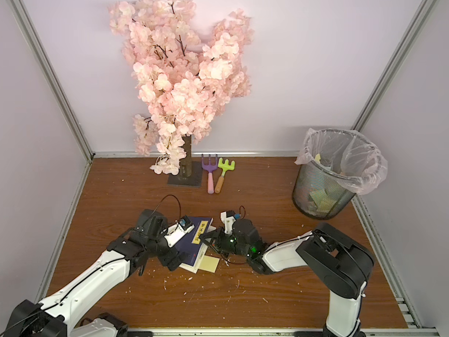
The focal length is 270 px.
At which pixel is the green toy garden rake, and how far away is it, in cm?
(224, 167), 118.9 cm
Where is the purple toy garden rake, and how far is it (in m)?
(209, 167), 1.187 m
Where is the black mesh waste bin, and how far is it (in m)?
(317, 193), 0.941 m
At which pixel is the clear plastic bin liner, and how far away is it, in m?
(349, 158), 0.949 m
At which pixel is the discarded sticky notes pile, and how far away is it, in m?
(324, 204), 0.917 m
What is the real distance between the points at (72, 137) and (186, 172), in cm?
52.1
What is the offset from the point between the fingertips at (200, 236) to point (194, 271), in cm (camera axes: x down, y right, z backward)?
11.3, -2.0, 2.7
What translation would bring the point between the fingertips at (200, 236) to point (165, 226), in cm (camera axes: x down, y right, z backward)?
-5.6, -10.4, 12.0
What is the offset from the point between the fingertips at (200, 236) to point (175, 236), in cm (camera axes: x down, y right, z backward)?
-3.3, -6.9, 16.0
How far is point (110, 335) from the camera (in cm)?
62.5
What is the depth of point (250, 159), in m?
1.233
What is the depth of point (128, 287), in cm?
85.8
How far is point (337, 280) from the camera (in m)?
0.496
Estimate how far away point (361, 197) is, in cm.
113.7
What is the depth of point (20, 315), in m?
0.421
